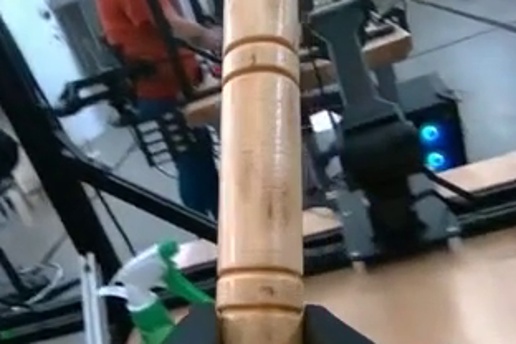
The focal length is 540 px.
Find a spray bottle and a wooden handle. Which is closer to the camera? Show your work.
Spray bottle: at (151, 272), depth: about 47.3 cm
Wooden handle: at (260, 191), depth: about 10.5 cm
Comparison: 10.5 < 47.3
Closer: wooden handle
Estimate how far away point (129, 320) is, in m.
0.702
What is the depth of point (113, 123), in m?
2.050
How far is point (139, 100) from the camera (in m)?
2.045
